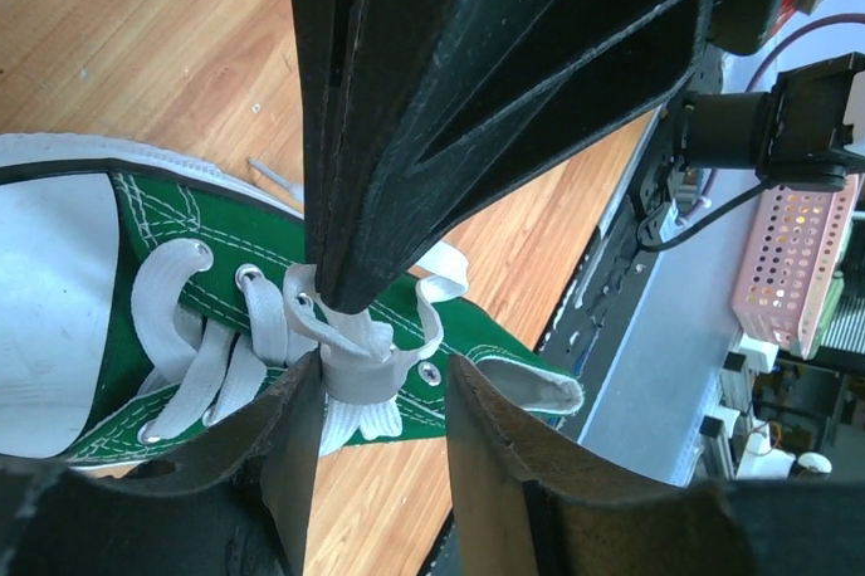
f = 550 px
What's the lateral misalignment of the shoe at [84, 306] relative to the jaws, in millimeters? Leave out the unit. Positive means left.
70
